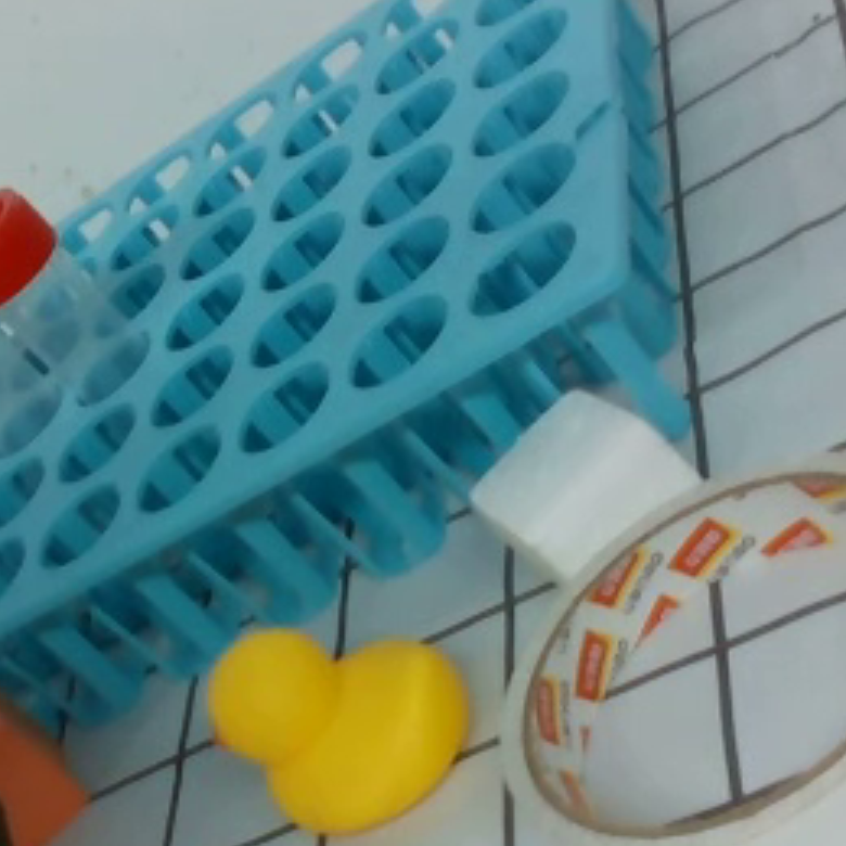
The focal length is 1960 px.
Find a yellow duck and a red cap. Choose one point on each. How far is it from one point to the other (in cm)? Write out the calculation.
Yellow duck: at (356, 736), depth ≈ 40.6 cm
Red cap: at (1, 242), depth ≈ 51.4 cm
Difference across the image ≈ 14.7 cm
Depth difference = 51.4 - 40.6 = 10.8 cm
Total distance = √(difference across the image² + depth difference²) = √(14.7² + 10.8²) = 18.2 cm
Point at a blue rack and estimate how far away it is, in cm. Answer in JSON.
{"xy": [398, 248], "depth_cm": 46.6}
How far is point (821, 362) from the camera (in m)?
0.416
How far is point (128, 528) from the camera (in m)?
0.470
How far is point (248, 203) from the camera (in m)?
0.532
